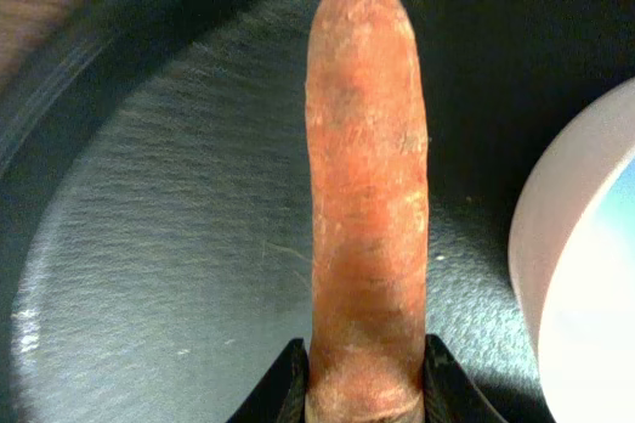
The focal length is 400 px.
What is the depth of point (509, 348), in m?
0.147
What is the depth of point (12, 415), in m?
0.136
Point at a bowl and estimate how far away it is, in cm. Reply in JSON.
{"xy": [587, 182], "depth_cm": 8.1}
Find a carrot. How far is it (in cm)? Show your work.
Position in the image: (368, 182)
Edges: (313, 218), (427, 218)
Apparent span = 427 - 313 = 114 px
Actual span ~ 2.4 cm
Depth = focal length * actual span / apparent span = 400 * 2.4 / 114 = 8.4 cm
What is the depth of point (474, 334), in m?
0.143
